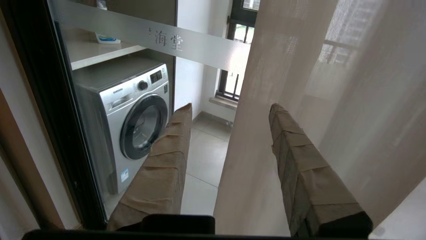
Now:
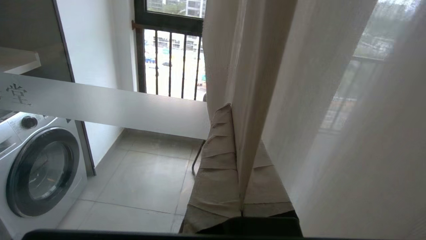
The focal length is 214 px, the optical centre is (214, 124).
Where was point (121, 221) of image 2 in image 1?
[187, 186]
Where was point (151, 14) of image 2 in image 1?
[244, 11]
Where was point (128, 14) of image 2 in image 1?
[226, 10]
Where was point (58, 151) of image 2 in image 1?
[153, 116]
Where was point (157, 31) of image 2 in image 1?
[248, 27]
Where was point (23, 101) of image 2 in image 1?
[178, 48]
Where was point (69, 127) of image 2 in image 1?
[165, 98]
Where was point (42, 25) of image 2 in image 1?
[163, 13]
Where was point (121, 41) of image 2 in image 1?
[215, 33]
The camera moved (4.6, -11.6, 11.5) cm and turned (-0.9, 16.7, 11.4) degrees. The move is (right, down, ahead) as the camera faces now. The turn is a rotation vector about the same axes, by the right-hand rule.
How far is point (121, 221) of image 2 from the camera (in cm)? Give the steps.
Match in image 1: (187, 186)
Lens distortion: small
Without the rotation = (187, 186) rotated by (0.9, -16.7, -11.4) degrees = (134, 198)
Parallax in y = 198 - 221 = -23 px
Pixels from centre = 198 - 124 = 74 px
Depth = (focal length * move down - pixels from centre * move ahead) / parallax = (214 * (-11.6) - 74 * 11.5) / (-23) = (-2482.4 - 851) / (-23) = -3333.4 / (-23) = 144.9 cm
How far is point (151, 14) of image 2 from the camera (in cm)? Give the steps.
Match in image 1: (244, 11)
Lens distortion: small
Without the rotation = (244, 11) rotated by (0.9, -16.7, -11.4) degrees = (158, 7)
Parallax in x = 158 - 151 = 7 px, too small to triangulate
Depth ~ 173.0 cm
